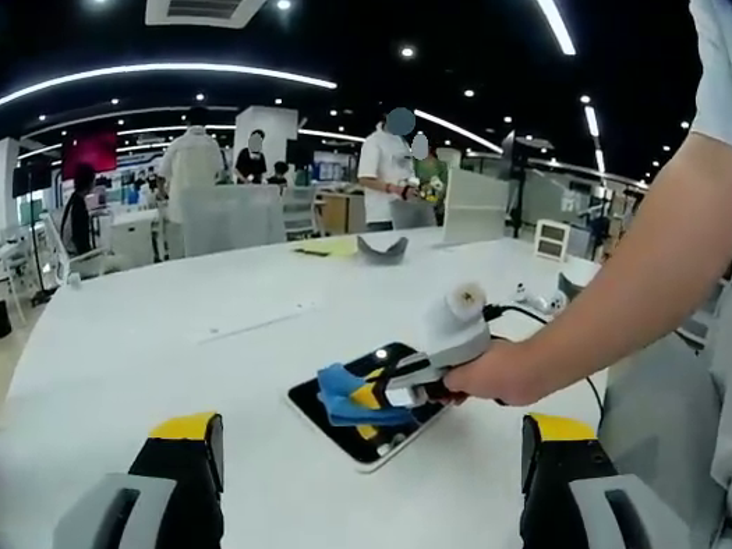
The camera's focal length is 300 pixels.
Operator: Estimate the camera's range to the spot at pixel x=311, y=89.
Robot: 466.3 cm
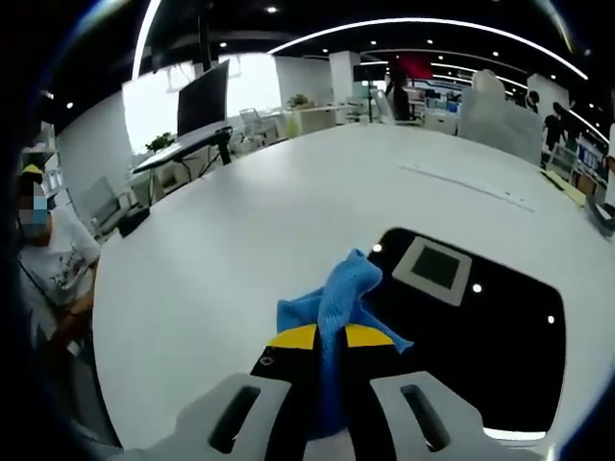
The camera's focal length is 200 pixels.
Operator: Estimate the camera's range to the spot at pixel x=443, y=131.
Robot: 189.3 cm
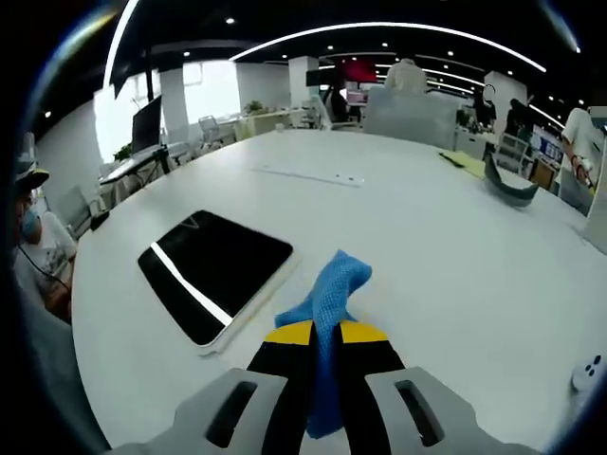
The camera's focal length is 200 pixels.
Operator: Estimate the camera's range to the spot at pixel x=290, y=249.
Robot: 23.4 cm
